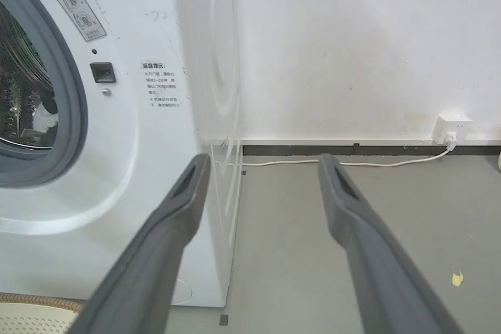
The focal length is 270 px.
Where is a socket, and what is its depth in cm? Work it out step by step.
Pixel: (451, 123)
Edge pixels: (435, 124), (466, 134)
Size in the image = sqrt((466 - 435)^2 + (134 - 124)^2) = 33 px
Physical size ≈ 10.9 cm
Distance from the camera = focal length * physical size / size in the image = 270 * 10.9 / 33 = 89.2 cm
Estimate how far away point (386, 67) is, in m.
0.792
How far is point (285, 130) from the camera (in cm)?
92.5
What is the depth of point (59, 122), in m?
0.319
